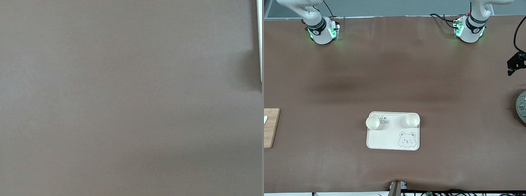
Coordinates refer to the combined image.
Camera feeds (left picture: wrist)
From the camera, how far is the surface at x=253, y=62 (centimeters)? roughly 63.7 cm
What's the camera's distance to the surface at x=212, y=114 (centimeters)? roughly 63.0 cm
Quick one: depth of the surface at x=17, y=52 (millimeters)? roughly 590 mm
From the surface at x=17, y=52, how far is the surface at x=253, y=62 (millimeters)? roughly 444 mm
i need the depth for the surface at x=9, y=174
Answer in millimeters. roughly 591 mm
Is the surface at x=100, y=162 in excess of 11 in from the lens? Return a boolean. true
